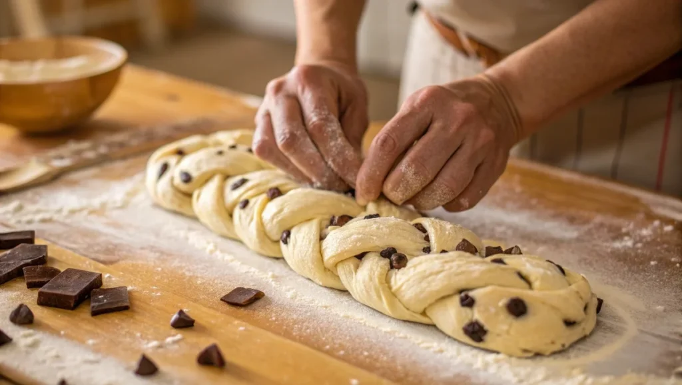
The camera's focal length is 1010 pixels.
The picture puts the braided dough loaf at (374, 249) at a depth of 27.5 inches.
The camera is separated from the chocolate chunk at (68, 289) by 27.0 inches.
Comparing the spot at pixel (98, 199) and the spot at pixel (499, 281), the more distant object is the spot at pixel (98, 199).
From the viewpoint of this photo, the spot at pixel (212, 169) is 31.7 inches away.
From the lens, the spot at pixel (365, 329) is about 26.6 inches away.
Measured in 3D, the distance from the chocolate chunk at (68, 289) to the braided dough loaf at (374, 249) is 8.3 inches.
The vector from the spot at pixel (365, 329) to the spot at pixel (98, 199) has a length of 11.6 inches.
